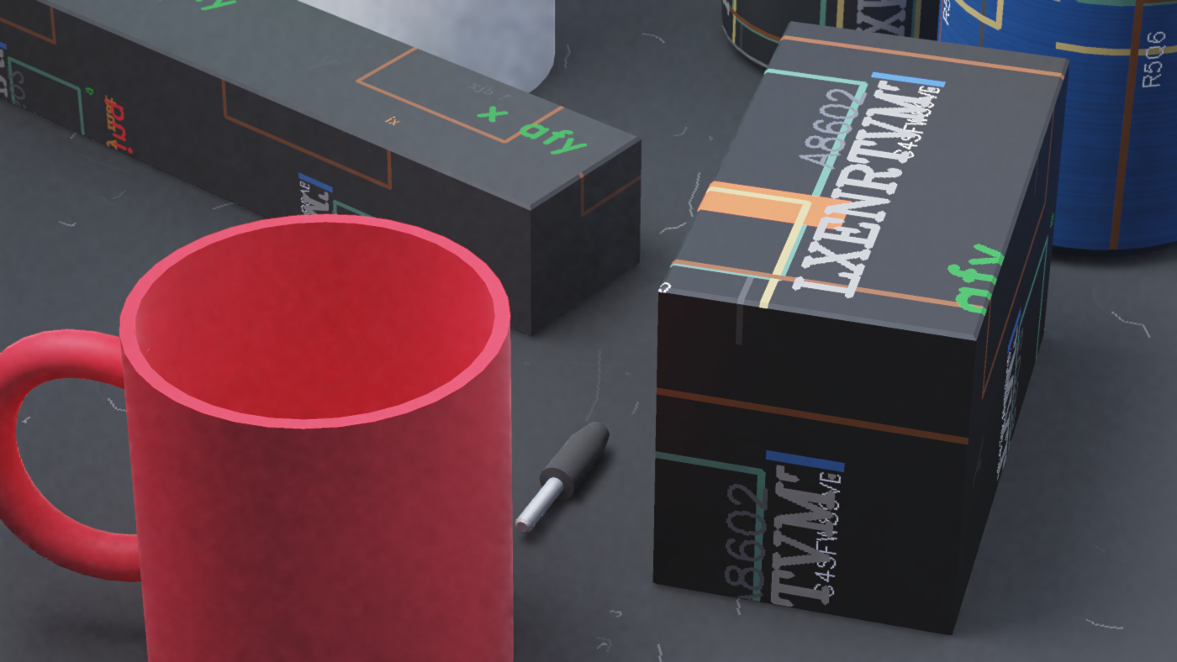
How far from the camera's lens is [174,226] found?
33.83 inches

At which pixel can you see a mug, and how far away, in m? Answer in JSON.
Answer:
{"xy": [299, 496], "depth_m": 0.644}

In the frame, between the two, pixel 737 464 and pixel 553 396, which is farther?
pixel 553 396

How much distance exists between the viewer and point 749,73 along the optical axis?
92.7cm

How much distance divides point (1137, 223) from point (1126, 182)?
0.041 feet

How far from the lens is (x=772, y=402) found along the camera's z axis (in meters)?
0.701

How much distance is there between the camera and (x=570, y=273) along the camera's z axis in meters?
0.820

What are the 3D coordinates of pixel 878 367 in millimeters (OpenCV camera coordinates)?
(59, 7, 689)

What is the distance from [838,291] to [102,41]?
26.2cm

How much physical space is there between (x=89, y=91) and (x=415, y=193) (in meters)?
0.115

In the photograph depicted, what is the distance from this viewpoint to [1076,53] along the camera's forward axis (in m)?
0.811

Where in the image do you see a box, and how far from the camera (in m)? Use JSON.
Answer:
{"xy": [857, 326], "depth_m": 0.685}

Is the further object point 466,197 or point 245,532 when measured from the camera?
point 466,197

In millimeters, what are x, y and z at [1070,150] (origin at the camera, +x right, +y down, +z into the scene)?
(118, -44, 826)

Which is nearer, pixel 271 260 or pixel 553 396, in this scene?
pixel 271 260

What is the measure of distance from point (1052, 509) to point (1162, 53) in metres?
0.123

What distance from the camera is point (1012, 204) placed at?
72.1cm

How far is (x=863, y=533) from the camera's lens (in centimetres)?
71.3

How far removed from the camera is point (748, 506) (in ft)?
2.352
